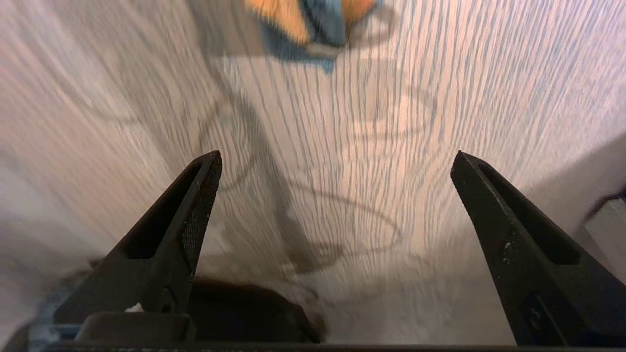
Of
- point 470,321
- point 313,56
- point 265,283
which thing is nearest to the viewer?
point 313,56

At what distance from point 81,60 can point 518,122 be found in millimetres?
355

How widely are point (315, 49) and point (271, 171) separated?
14.1 centimetres

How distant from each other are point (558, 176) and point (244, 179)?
340 millimetres

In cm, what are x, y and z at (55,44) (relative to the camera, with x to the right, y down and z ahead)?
(-17.1, -8.5, 20.9)

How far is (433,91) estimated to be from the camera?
252 mm

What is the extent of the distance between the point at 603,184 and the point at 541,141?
5.21 inches

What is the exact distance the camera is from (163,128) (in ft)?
0.871

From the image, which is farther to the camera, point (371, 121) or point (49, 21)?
point (371, 121)

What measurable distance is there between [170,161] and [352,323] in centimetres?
53.3

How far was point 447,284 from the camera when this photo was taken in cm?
53.5

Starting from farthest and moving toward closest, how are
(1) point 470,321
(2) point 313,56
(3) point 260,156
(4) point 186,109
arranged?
(1) point 470,321
(3) point 260,156
(4) point 186,109
(2) point 313,56

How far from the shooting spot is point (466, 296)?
22.68 inches

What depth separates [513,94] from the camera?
0.847 feet

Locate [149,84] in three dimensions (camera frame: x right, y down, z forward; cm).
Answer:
(-12.1, -6.5, 23.5)

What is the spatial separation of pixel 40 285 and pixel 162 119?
0.421 meters

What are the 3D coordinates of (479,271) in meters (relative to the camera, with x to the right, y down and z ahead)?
(0.277, 0.165, 0.509)

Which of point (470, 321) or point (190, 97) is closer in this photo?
point (190, 97)

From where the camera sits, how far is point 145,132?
0.877 feet

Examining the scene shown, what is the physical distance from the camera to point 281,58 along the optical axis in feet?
0.731

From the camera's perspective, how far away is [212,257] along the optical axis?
42.9cm

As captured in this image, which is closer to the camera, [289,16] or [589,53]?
[289,16]

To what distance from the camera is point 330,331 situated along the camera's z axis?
689 millimetres
